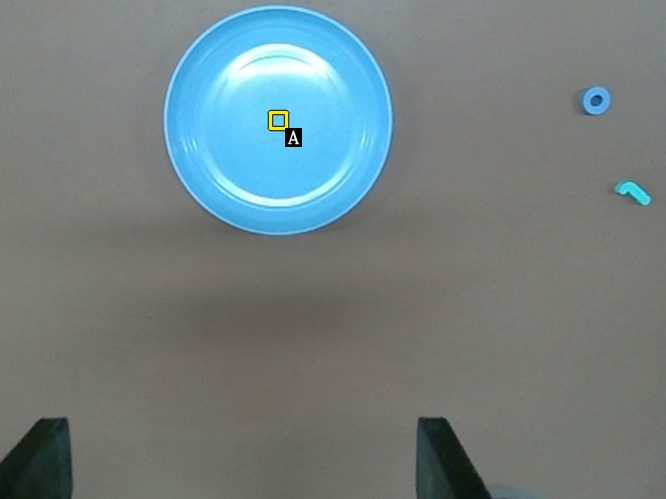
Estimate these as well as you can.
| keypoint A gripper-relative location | 1 cm to the right, 11 cm up and 37 cm forward |
